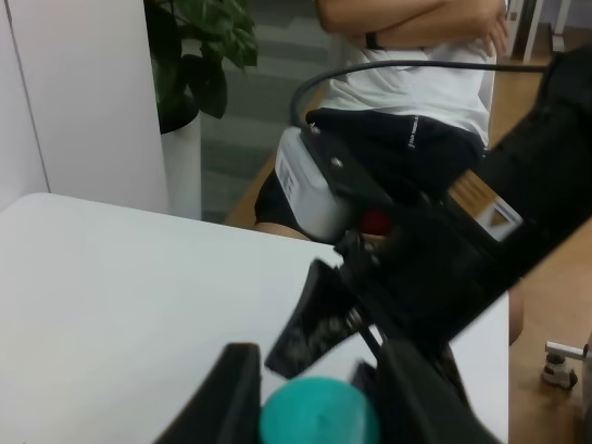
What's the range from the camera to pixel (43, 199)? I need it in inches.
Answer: 30.2 inches or so.
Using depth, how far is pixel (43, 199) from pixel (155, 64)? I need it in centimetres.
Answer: 63.6 centimetres
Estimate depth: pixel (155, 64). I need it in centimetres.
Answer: 133.2 centimetres.
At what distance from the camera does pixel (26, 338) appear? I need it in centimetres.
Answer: 57.7 centimetres.
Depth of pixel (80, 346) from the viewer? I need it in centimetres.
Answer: It's 57.1 centimetres away.
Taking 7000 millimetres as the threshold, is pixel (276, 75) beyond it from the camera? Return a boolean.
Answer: False
